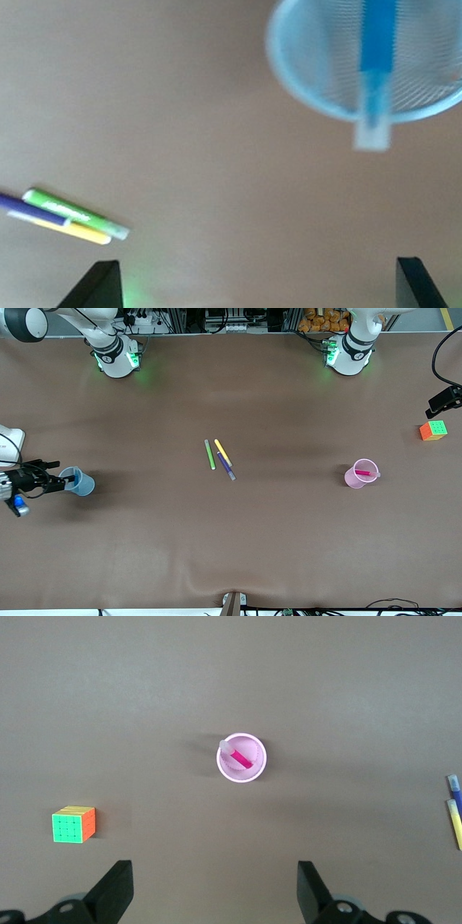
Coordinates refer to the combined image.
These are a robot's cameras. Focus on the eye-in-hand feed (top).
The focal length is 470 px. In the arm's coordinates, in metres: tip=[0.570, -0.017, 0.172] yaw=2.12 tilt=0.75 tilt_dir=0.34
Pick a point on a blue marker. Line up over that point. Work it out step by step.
Blue marker: at (381, 29)
Spot straight below the gripper: (298, 93)
Gap right in the picture ≈ 0.035 m
Gap up in the picture ≈ 0.022 m
Picture right, in the arm's axes = (cos(yaw), sin(yaw)) = (cos(2.12), sin(2.12)) = (-0.522, 0.853)
Picture up, in the arm's axes = (-sin(yaw), cos(yaw)) = (-0.853, -0.522)
Move = gap right × picture right + gap up × picture up = 0.035 × (-0.522, 0.853) + 0.022 × (-0.853, -0.522) = (-0.037, 0.018) m
Goal = tip + move = (0.570, -0.017) + (-0.037, 0.018) = (0.533, 0.001) m
Distance to move = √((-0.037)² + 0.018²) = 0.041 m
Lined up before moving (within 0.02 m)? 0.041 ≥ 0.02, so no
